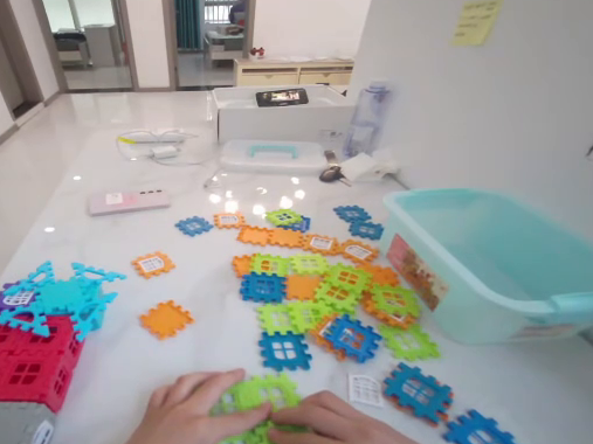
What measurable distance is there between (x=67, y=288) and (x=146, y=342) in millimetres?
122

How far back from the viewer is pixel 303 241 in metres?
0.602

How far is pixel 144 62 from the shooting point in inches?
131.52

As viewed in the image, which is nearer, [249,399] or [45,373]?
[45,373]

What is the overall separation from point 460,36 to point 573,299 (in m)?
0.507

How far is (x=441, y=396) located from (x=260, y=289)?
0.714 ft

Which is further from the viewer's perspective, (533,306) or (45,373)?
(533,306)

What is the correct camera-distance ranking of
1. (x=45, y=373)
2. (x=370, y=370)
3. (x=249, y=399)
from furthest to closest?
(x=370, y=370) → (x=249, y=399) → (x=45, y=373)

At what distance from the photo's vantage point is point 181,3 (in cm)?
562.1

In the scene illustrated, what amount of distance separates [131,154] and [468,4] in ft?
2.334

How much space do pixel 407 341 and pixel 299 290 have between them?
13.4cm

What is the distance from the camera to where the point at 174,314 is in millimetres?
439

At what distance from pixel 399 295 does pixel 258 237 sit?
22.0 cm

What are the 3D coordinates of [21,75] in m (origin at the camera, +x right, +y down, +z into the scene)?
(-2.681, -1.911, 2.886)

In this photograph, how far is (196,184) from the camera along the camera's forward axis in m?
0.713

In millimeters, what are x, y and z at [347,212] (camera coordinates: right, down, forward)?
(83, -25, 694)

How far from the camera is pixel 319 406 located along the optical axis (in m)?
0.340

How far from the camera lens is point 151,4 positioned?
116.91 inches

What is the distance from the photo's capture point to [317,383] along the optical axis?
40.1cm

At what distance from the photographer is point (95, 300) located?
0.376 meters

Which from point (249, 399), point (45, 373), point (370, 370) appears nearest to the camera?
point (45, 373)

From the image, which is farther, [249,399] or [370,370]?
[370,370]

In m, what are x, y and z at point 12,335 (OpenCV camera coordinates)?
(-0.289, 0.157, 0.327)
